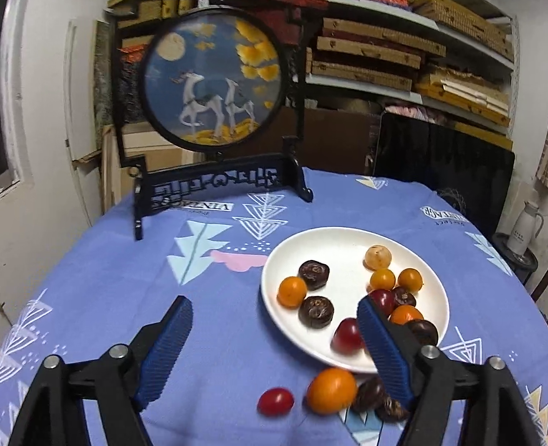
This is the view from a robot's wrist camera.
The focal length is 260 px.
- please estimate depth for the cloth at (x=215, y=276)
- Approx. 35.3 centimeters
- Depth reading at the spot at (x=288, y=347)?
- Approx. 26.1 centimeters
- What distance separates the spot at (x=152, y=57) from the camera?
- Approx. 35.4 centimeters
- What is the distance between the camera and the spot at (x=173, y=69)?
- Approx. 38.5 centimeters
- quick check: the spot at (x=250, y=110) or the spot at (x=89, y=212) closer to cam?
- The spot at (x=250, y=110)
- What depth would a depth sensor at the camera report for the spot at (x=193, y=403)?
- Approx. 19.3 centimeters
- What's the depth of the spot at (x=221, y=439) in this frame?
- Approx. 16.4 centimeters
- How far does the spot at (x=288, y=347) sit from the cloth at (x=215, y=276)?
- Approx. 14.9 centimeters
